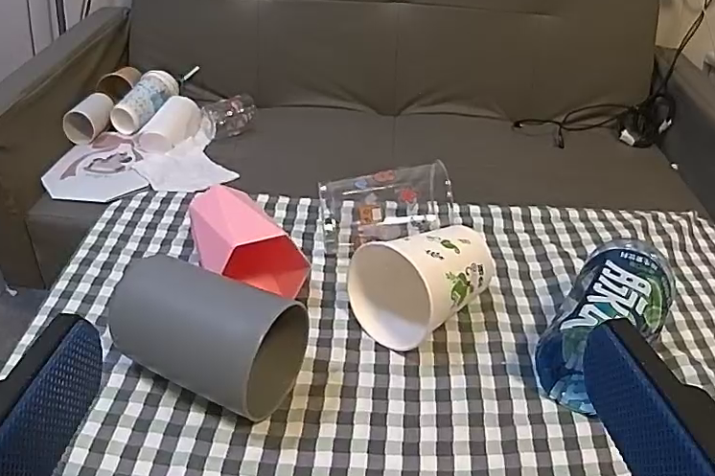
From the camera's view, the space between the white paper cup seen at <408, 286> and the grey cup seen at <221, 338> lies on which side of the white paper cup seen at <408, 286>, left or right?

left

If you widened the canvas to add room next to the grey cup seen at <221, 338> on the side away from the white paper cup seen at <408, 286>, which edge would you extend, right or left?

left

